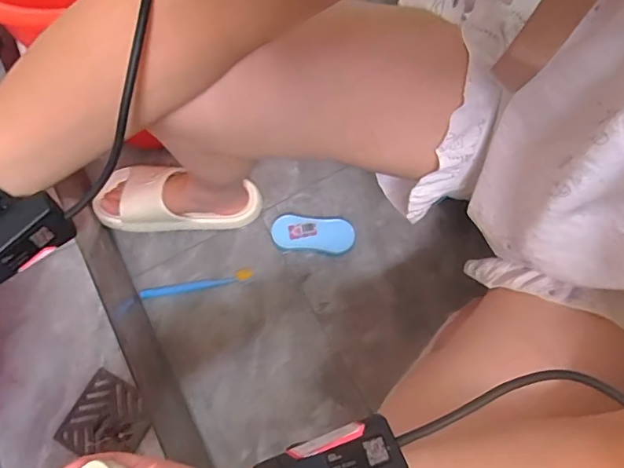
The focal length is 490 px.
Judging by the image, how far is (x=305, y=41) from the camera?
0.318 meters

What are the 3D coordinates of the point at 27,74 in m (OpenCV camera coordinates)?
(-0.160, -0.090, 0.274)

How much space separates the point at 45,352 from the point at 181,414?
0.218m

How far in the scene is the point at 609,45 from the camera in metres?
0.266

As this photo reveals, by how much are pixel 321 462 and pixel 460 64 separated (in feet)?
1.018

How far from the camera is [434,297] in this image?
29.40 inches

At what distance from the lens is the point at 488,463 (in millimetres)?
266

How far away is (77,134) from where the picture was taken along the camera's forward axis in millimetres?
288

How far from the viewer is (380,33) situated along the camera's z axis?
0.337 meters

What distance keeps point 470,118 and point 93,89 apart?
0.300 meters

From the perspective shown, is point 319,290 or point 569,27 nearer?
point 569,27

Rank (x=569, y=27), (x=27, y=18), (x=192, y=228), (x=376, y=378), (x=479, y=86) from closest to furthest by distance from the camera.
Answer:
(x=569, y=27)
(x=479, y=86)
(x=27, y=18)
(x=376, y=378)
(x=192, y=228)

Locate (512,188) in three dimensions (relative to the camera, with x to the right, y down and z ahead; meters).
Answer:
(0.166, -0.037, 0.402)

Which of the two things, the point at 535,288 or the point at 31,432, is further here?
the point at 31,432

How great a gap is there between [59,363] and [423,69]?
19.75 inches

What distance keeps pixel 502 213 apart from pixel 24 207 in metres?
0.355

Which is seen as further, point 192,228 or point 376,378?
point 192,228

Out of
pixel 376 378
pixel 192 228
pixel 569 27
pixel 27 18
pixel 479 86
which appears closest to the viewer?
pixel 569 27

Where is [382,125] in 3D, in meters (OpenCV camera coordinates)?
(0.057, -0.088, 0.394)

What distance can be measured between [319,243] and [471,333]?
370 millimetres

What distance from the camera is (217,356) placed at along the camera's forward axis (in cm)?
73.6

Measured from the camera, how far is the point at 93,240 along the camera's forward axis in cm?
74.4

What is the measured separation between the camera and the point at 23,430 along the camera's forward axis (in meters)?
0.532
